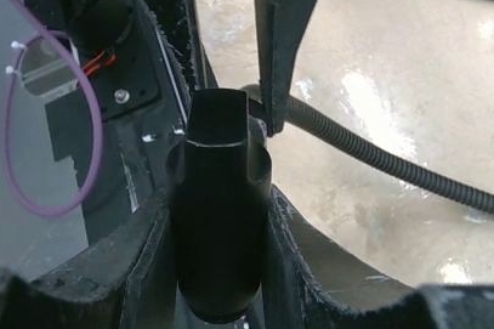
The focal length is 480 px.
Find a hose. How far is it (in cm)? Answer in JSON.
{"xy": [433, 182], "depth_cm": 32.2}
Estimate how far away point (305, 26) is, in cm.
14.8
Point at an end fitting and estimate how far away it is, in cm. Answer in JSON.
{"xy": [221, 188], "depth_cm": 10.3}
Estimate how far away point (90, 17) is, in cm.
42.2
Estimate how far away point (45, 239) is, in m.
0.414
